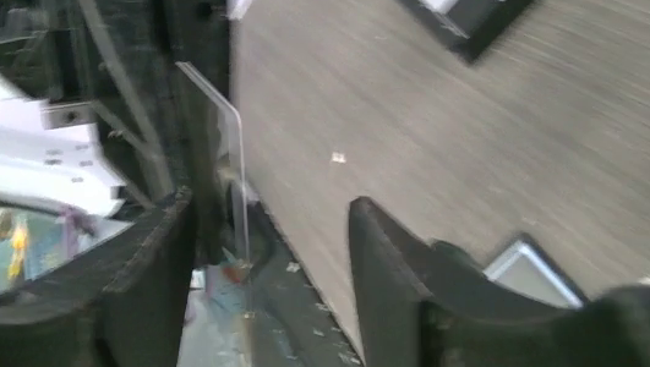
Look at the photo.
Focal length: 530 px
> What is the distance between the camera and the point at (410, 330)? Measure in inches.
About 3.4 in
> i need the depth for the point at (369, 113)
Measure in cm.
About 51.3 cm
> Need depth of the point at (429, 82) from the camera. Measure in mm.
About 473 mm
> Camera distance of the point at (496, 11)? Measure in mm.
About 405 mm
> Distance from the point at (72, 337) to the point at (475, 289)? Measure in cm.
About 5.7 cm
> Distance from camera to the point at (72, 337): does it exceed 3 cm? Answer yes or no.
Yes
